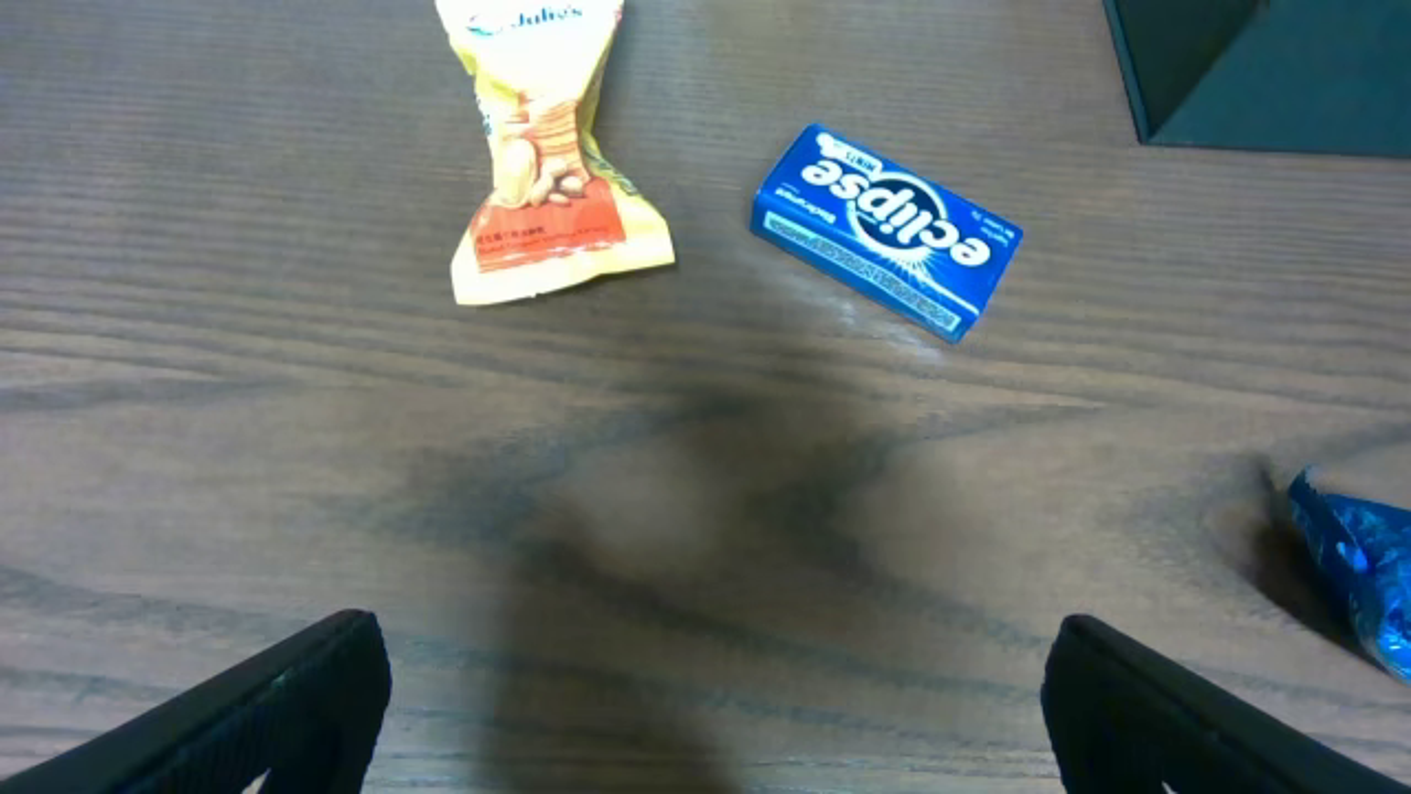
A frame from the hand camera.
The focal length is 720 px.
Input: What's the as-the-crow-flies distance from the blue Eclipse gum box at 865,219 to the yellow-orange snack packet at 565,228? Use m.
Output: 0.089 metres.
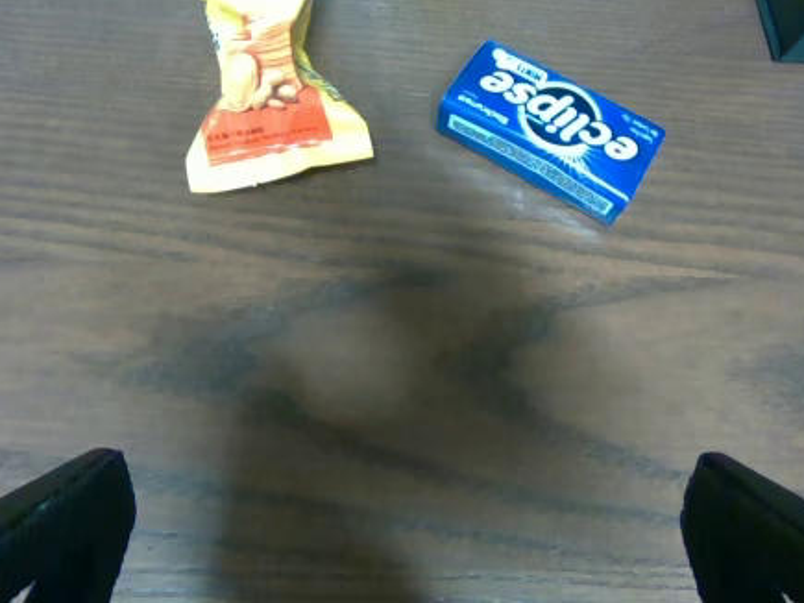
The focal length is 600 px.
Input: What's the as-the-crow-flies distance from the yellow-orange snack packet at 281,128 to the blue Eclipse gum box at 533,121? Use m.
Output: 0.089 metres.
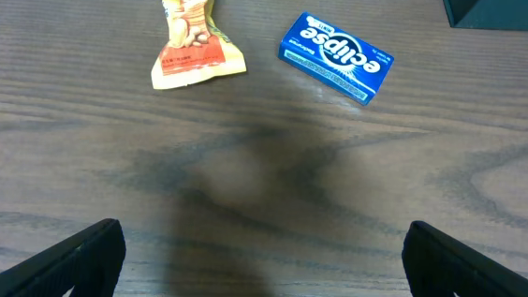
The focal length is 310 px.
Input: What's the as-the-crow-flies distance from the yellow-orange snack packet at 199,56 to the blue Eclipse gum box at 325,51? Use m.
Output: 0.088 metres.
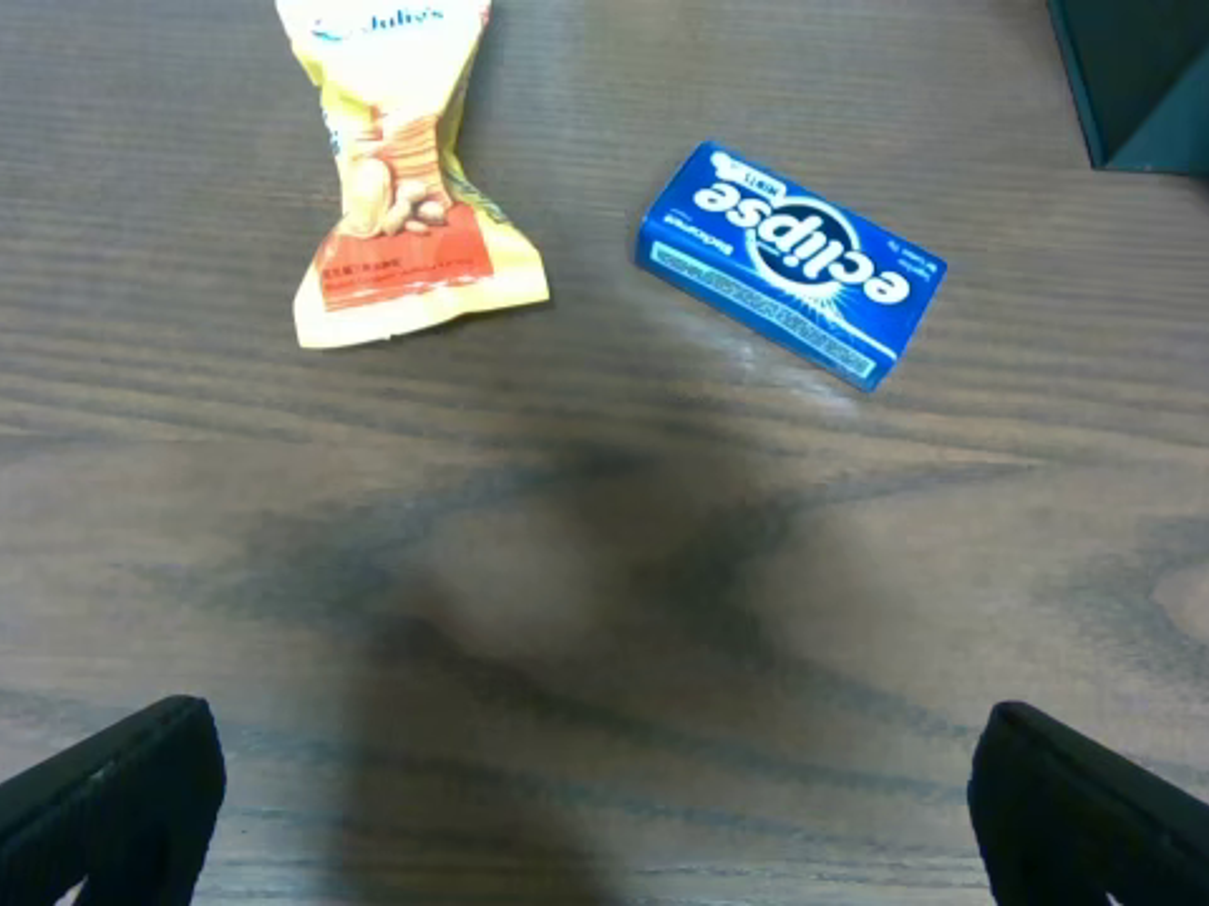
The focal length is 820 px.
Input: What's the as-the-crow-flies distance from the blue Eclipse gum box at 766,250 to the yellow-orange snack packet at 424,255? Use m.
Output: 0.089 metres.
